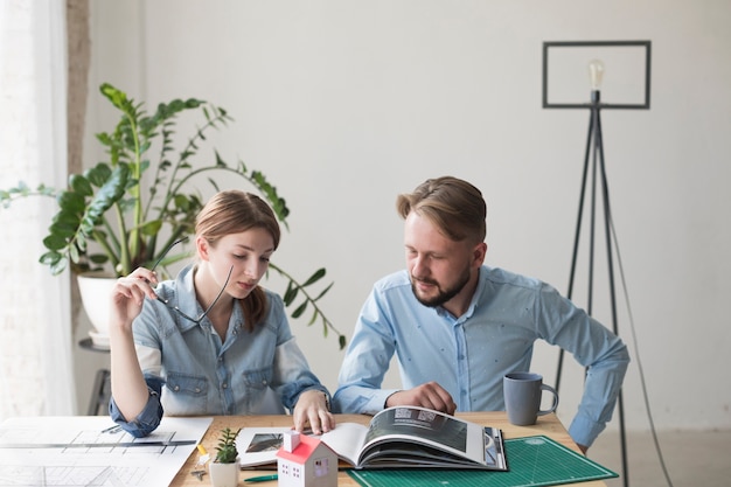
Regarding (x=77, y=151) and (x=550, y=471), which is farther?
(x=77, y=151)

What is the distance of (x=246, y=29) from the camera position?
3.73 metres

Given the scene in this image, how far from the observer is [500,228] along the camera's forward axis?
3836 millimetres

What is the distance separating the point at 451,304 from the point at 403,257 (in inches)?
67.8

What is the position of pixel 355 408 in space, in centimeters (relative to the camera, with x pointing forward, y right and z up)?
(188, -2, -34)

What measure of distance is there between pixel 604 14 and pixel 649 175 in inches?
27.5

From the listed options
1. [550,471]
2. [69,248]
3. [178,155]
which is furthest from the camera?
[178,155]

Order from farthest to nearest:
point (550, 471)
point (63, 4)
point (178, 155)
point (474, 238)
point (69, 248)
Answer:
point (178, 155), point (63, 4), point (69, 248), point (474, 238), point (550, 471)

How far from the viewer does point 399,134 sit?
379 cm

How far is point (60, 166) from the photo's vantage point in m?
2.99

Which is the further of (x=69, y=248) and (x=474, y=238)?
(x=69, y=248)

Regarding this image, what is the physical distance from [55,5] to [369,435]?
6.90 ft

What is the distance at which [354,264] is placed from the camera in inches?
151

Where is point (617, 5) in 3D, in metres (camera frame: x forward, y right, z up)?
(3.76, 1.04, 0.99)

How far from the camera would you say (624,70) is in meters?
3.78

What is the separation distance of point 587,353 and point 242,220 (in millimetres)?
869

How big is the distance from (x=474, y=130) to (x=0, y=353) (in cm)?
205

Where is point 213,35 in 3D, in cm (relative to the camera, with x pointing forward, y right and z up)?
(373, -63, 86)

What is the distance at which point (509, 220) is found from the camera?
3832 mm

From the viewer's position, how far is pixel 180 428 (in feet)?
5.69

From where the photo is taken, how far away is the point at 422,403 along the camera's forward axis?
1756mm

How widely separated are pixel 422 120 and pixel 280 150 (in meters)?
0.60

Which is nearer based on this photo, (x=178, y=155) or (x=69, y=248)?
(x=69, y=248)
